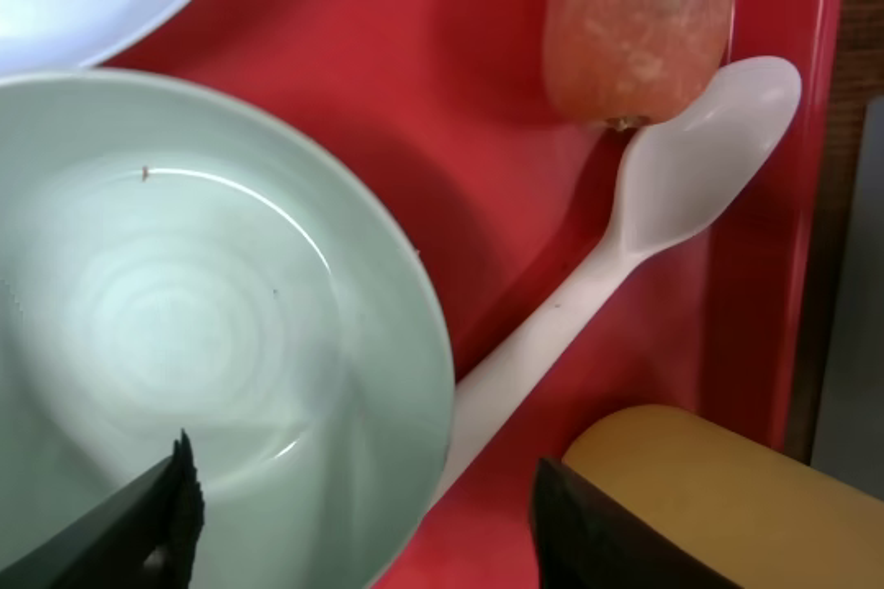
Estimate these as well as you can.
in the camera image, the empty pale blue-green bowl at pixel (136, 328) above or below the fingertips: Above.
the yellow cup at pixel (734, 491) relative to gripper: Right: 81mm, down: 16mm and forward: 13mm.
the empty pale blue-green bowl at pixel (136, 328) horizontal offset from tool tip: Left: 58mm.
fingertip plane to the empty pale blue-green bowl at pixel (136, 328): 49mm.
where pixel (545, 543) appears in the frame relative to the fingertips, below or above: Below.
